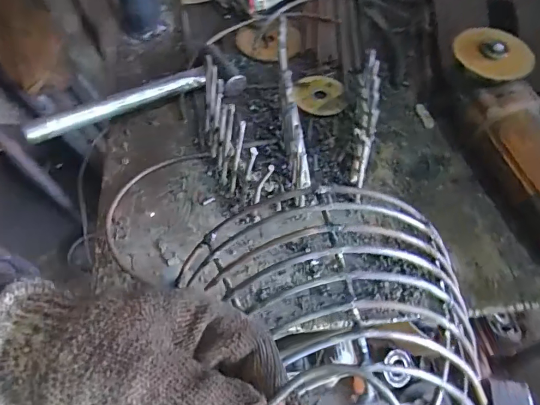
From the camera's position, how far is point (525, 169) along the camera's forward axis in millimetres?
422

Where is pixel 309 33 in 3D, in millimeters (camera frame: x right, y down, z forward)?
(52, -222, 565)

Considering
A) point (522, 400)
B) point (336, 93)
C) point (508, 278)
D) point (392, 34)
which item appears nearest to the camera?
point (508, 278)

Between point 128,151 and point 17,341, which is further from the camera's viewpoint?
point 128,151

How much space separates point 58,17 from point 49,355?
43.97 inches

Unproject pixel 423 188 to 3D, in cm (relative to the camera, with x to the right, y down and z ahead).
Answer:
(16.7, -1.6, 46.6)

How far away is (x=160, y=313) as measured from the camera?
20.9 centimetres

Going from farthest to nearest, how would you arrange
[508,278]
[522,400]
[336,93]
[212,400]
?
[522,400]
[336,93]
[508,278]
[212,400]

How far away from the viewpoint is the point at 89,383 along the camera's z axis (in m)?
0.182

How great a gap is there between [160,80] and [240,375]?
38.7 cm

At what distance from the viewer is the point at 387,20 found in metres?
0.604

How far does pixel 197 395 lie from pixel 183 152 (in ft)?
1.080

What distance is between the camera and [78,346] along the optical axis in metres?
0.190

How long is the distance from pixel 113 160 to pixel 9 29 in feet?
1.987

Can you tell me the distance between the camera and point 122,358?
186 mm

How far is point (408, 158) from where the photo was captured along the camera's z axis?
0.486 metres

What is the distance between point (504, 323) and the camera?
117.8 centimetres

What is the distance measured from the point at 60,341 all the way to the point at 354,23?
539mm

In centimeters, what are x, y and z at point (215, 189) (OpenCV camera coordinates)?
(-5.8, -1.4, 45.2)

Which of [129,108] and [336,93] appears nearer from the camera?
[129,108]

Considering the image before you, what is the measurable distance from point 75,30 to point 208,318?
43.47 inches

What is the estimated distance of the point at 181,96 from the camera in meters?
0.513

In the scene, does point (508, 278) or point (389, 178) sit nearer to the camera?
point (508, 278)
